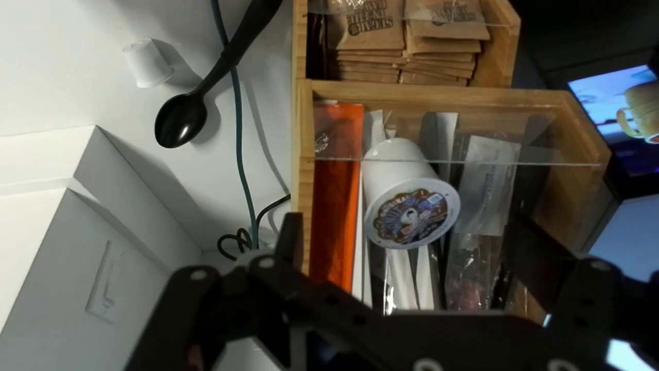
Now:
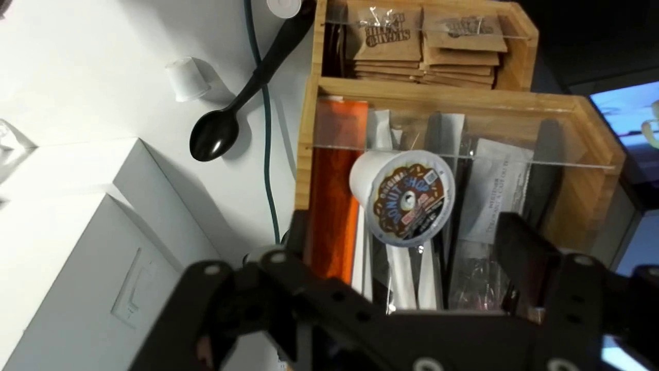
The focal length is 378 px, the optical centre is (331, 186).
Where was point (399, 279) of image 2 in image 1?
[398, 277]
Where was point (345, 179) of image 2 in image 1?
[343, 183]
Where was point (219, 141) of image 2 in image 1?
[187, 126]
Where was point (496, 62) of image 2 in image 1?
[478, 49]
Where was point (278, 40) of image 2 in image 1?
[247, 20]
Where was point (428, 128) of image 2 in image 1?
[421, 127]
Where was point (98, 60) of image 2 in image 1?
[43, 43]
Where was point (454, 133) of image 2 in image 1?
[447, 133]
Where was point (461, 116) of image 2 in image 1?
[454, 115]
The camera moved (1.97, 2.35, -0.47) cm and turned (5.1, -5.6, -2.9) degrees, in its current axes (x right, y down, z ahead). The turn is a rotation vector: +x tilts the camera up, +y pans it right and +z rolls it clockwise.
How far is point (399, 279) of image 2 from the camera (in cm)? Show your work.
Match in image 1: (398, 277)
Lens distortion: small
Without the rotation = (398, 277) rotated by (-5.1, 5.6, 2.9) degrees = (433, 320)
Disparity in y = 320 - 279 = 41 px
Pixels from centre = 320 - 186 = 134 px
Depth = (focal length * move down - pixels from centre * move ahead) / disparity = (378 * 2.35 - 134 * (-0.47)) / 41 = (888.3 - (-62.98)) / 41 = 951.28 / 41 = 23.2 cm
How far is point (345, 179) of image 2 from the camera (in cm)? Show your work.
Match in image 1: (343, 183)
Lens distortion: small
Without the rotation = (343, 183) rotated by (-5.1, 5.6, 2.9) degrees = (380, 218)
Disparity in y = 218 - 179 = 39 px
Pixels from centre = 218 - 186 = 32 px
Depth = (focal length * move down - pixels from centre * move ahead) / disparity = (378 * 2.35 - 32 * (-0.47)) / 39 = (888.3 - (-15.04)) / 39 = 903.34 / 39 = 23.2 cm
